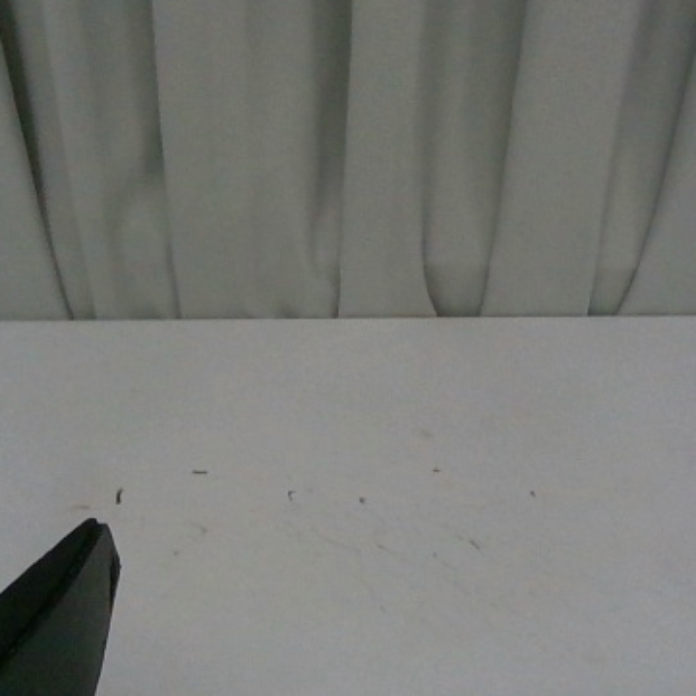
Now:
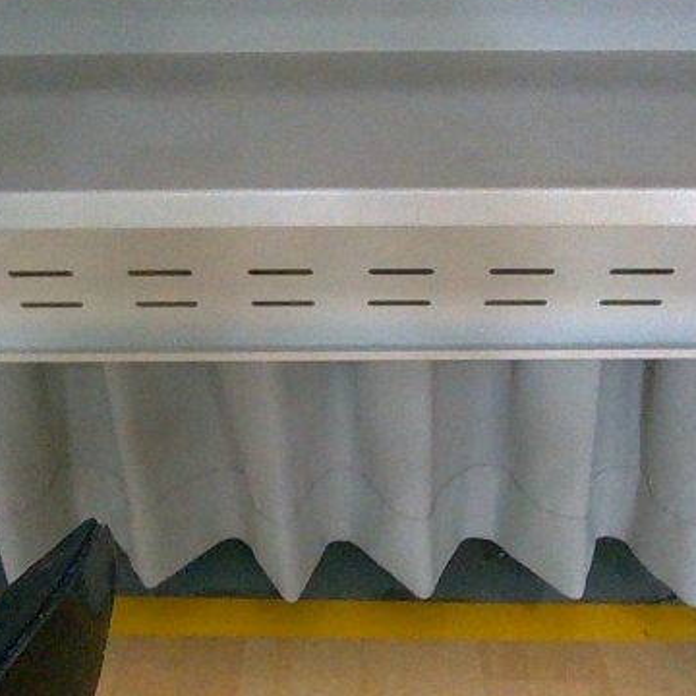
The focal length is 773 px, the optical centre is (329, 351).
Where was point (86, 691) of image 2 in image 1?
on the gripper
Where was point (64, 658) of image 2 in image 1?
on the gripper
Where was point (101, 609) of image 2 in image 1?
on the gripper
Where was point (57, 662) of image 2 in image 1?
on the gripper
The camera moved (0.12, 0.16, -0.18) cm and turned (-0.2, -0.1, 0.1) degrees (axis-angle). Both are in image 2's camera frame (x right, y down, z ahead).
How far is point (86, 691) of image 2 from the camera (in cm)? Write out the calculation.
Same point in image 1: it moves with the camera, so can't triangulate
Depth by eye ≈ 9.0 cm
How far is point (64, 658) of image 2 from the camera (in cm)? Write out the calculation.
Same point in image 1: it moves with the camera, so can't triangulate
Depth by eye ≈ 8.4 cm
